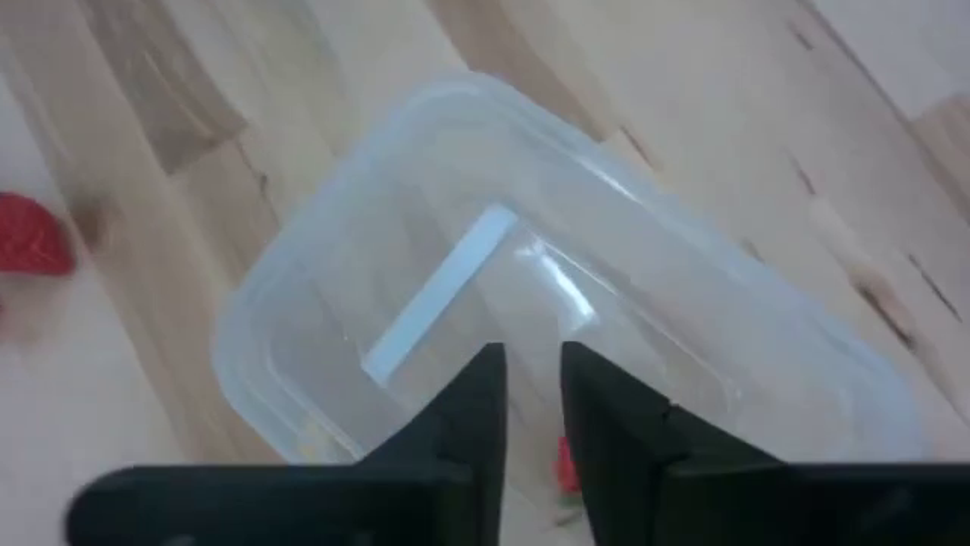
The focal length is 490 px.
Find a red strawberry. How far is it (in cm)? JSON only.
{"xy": [35, 249], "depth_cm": 19.1}
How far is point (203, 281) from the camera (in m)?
0.199
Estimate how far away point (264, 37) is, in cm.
21.1
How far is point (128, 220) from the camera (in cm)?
20.4
